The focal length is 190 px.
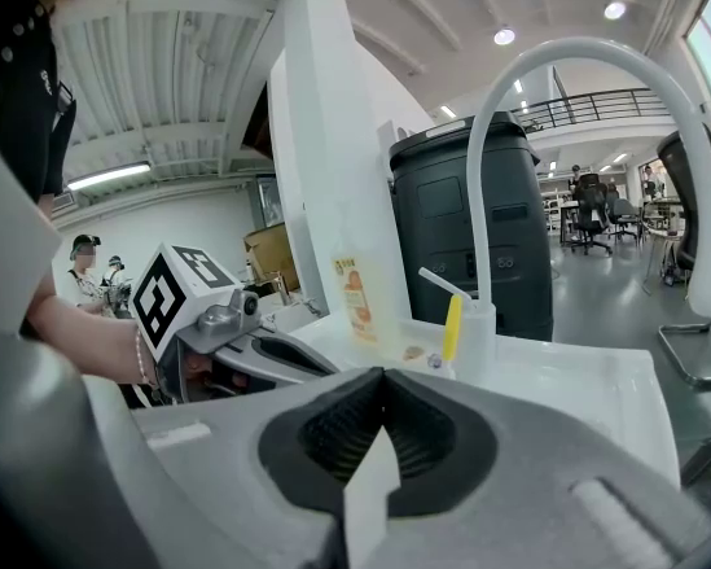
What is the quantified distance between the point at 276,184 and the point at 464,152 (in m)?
2.165

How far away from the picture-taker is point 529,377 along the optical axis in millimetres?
200

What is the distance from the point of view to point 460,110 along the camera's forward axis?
3.430 meters

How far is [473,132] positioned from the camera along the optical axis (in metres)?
0.141

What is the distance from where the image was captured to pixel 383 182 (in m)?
0.646

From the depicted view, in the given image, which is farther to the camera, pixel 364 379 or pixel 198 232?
pixel 198 232

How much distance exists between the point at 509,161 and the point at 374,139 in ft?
1.548

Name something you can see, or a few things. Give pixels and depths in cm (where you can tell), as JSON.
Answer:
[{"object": "yellow-handled brush", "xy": [451, 325], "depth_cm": 20.6}, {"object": "clear cup", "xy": [482, 346]}]

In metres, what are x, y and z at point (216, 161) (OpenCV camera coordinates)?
(-2.361, -1.978, 2.586)

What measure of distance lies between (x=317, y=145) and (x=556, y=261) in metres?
3.281

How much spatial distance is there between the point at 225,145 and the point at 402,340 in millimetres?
3133

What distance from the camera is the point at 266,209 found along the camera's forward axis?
6.760 ft

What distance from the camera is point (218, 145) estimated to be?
7.297ft

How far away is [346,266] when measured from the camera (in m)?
0.364

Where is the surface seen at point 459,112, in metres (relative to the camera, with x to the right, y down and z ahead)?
(2.505, -4.342, 3.445)

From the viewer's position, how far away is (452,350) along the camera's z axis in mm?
210

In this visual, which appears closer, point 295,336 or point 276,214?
point 295,336

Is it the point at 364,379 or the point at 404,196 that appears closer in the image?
the point at 364,379
